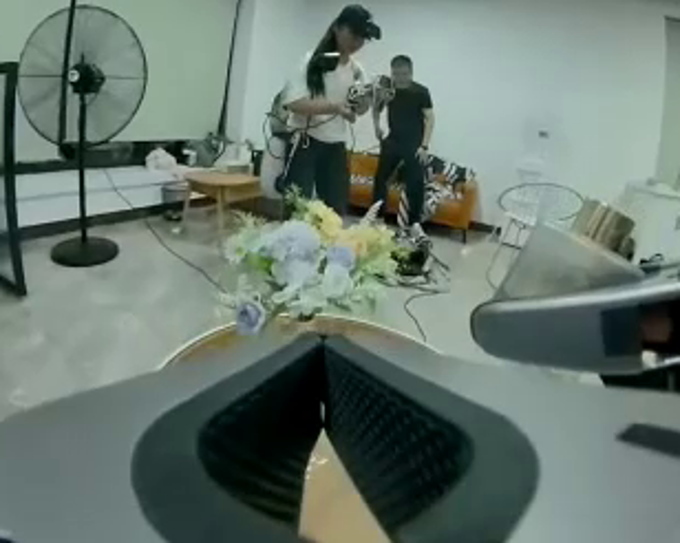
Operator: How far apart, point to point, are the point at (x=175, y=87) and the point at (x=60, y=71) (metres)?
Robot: 1.33m.
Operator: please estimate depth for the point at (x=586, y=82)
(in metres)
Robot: 2.46m.
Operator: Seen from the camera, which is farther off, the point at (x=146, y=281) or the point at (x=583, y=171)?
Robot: The point at (x=583, y=171).
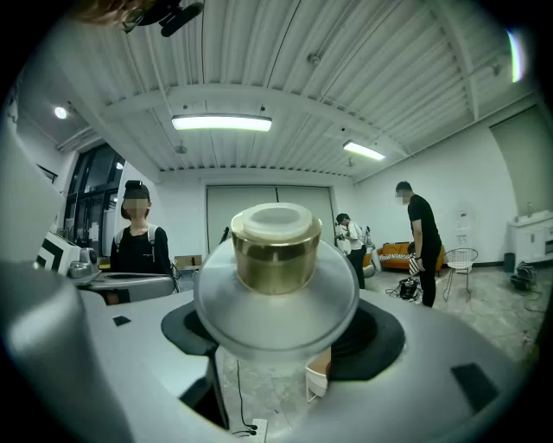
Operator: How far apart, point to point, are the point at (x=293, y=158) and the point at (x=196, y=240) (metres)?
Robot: 2.72m.
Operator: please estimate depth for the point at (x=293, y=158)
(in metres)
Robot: 2.73m.
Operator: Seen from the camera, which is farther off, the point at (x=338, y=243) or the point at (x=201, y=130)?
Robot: The point at (x=338, y=243).
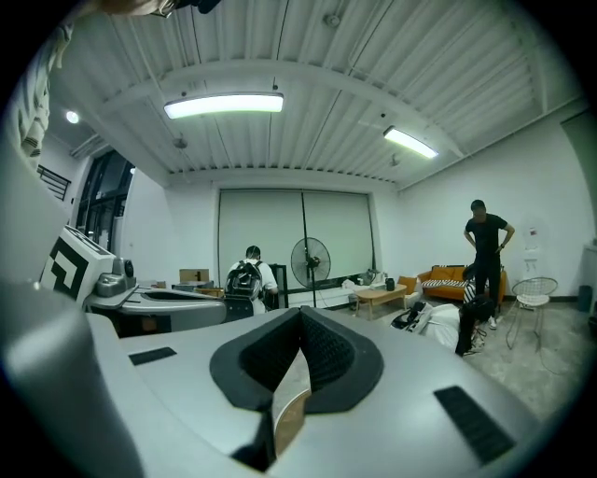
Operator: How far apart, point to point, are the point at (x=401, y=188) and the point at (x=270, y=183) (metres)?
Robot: 3.25m.
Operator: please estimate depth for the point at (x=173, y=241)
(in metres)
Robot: 2.11m.
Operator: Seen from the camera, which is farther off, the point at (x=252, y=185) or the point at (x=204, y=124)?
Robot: The point at (x=252, y=185).
